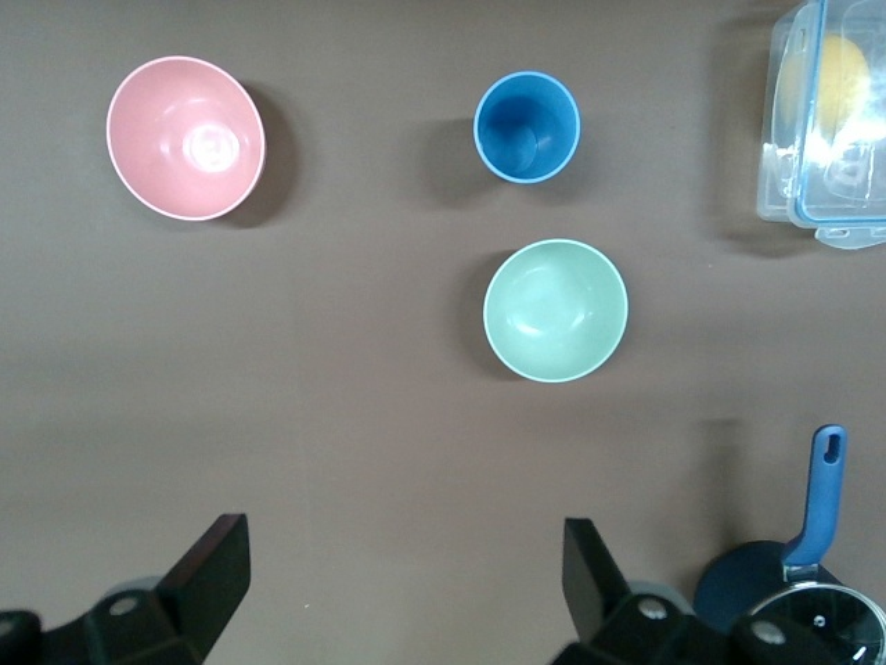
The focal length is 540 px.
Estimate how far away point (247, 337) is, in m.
0.55
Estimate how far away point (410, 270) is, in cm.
54.0
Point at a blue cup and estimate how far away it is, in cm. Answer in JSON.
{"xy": [528, 121], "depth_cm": 49.6}
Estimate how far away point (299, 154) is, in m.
0.51
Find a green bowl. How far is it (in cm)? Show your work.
Position in the image: (555, 305)
Opposite edges: (555, 240), (555, 381)
Span in the image = 381 - 240 = 141 px
True span ≈ 13.4 cm
Depth = focal length · true span / span in the image = 540 · 13.4 / 141 = 51.3 cm
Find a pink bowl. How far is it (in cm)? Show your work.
Position in the image: (186, 132)
Opposite edges: (132, 191), (238, 85)
Span in the image = √((238 - 132)² + (191 - 85)²) = 150 px
True span ≈ 13.3 cm
Depth = focal length · true span / span in the image = 540 · 13.3 / 150 = 47.9 cm
